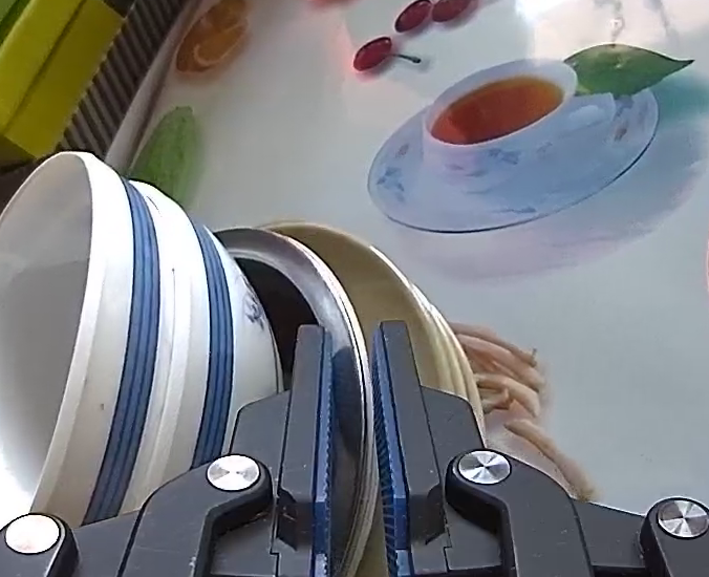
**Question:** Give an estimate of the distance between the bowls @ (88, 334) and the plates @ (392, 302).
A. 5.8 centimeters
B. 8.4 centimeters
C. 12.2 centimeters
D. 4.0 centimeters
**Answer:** B. 8.4 centimeters

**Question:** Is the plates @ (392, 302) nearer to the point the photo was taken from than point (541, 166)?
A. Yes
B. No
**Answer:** A. Yes

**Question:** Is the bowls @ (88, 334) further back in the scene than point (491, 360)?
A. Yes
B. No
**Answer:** B. No

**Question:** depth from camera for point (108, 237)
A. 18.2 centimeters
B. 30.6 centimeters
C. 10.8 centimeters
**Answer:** C. 10.8 centimeters

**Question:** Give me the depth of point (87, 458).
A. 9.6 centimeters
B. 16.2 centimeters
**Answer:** A. 9.6 centimeters

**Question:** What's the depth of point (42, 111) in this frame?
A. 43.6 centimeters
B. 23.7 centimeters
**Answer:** A. 43.6 centimeters

